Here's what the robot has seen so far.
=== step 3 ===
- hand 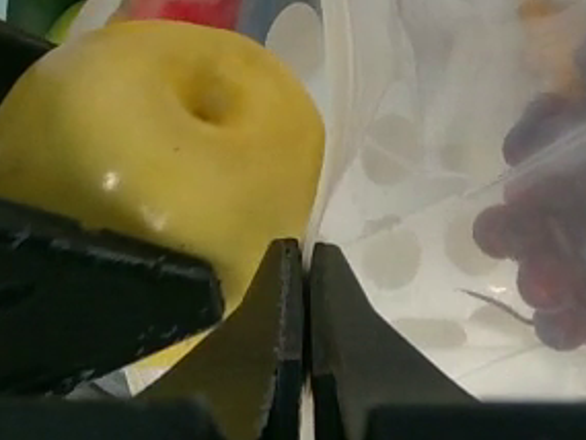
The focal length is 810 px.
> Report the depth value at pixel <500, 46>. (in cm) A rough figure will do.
34
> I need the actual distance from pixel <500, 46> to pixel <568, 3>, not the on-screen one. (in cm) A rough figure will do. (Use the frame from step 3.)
3
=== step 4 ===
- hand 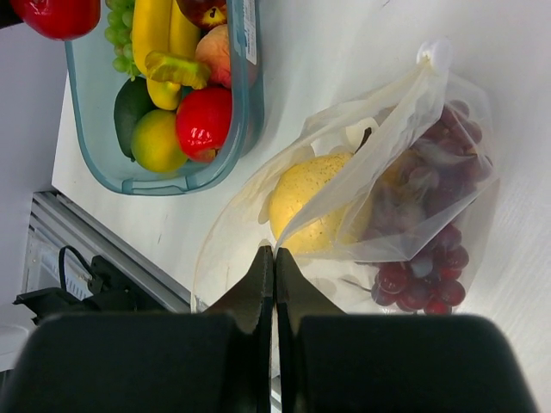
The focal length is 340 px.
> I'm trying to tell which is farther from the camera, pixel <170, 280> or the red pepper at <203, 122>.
pixel <170, 280>
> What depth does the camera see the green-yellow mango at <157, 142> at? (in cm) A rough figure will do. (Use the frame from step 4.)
37
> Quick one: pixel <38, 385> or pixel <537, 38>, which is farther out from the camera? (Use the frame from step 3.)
pixel <537, 38>
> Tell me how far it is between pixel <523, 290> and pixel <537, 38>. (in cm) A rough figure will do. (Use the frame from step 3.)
11
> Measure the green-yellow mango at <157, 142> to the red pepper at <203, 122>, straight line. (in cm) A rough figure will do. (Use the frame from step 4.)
7
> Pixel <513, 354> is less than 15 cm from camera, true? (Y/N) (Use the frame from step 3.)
N
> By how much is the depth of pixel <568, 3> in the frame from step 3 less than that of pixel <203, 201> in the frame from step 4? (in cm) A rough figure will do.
11
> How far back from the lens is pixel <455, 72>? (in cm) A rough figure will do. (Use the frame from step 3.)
34
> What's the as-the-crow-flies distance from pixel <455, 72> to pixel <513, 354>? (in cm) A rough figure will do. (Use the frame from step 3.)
12
